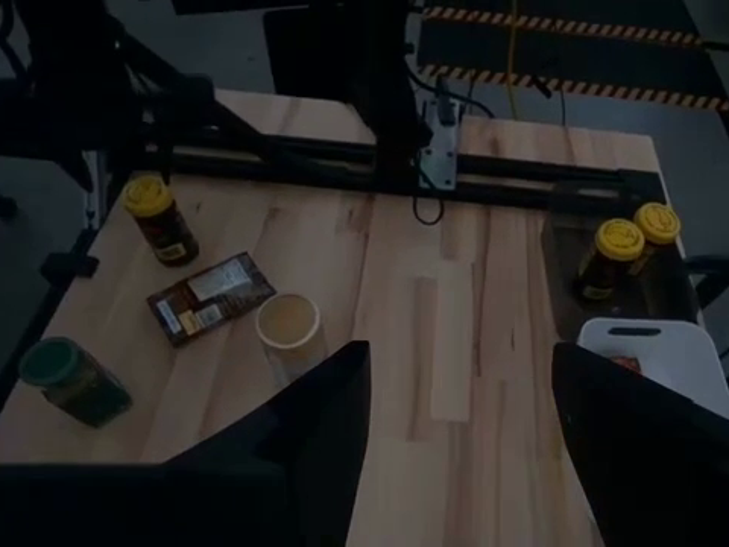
If the green-lidded spice jar at pixel (x=81, y=388) were exchanged with the brown packet at pixel (x=213, y=297), would the green-lidded spice jar at pixel (x=81, y=388) have to travel rightward in the camera's view? Answer: Yes
After mirroring the image horizontally, which of the two has the larger x coordinate, the green-lidded spice jar at pixel (x=81, y=388) or the yellow-lidded jar at pixel (x=618, y=240)? Answer: The green-lidded spice jar
Numbering them 1 and 2 from the right in this photo, which gets number 1, the yellow-lidded jar at pixel (x=618, y=240) or the brown packet at pixel (x=213, y=297)? Answer: The yellow-lidded jar
If this photo were flipped upside down, would the yellow-lidded jar at pixel (x=618, y=240) appear above the green-lidded spice jar at pixel (x=81, y=388)? Answer: No
